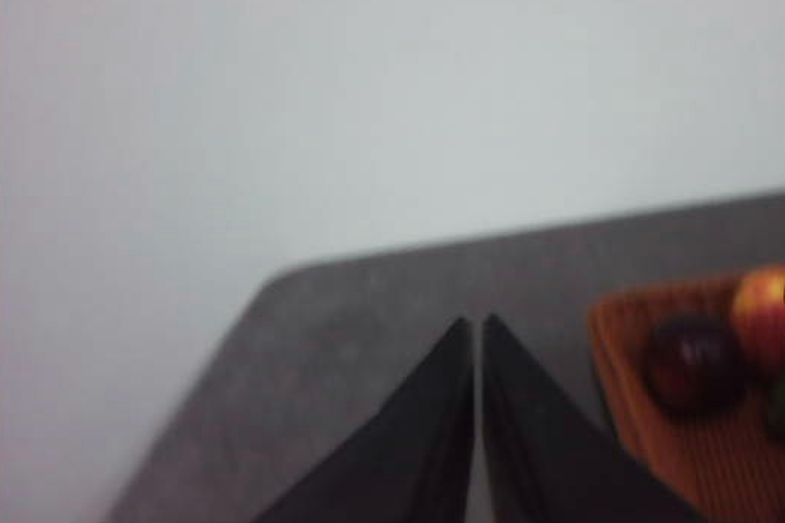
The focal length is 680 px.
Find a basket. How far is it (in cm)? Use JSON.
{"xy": [719, 461], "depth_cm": 39.6}
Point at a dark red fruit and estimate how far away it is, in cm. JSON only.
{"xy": [693, 353], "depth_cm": 41.3}
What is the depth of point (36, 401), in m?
0.84
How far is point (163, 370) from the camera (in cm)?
83.4
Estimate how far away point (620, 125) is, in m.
0.76
